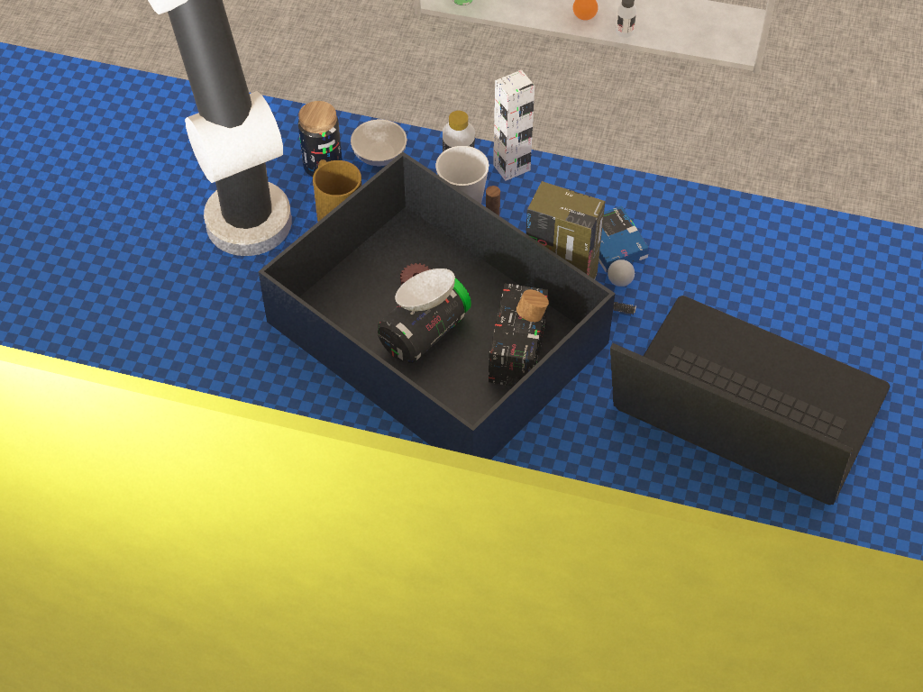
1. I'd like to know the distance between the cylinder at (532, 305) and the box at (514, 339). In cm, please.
5
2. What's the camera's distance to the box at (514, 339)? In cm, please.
221
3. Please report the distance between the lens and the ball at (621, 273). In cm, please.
233
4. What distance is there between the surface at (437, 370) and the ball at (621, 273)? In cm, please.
31
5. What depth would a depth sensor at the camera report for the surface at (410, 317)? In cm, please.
223
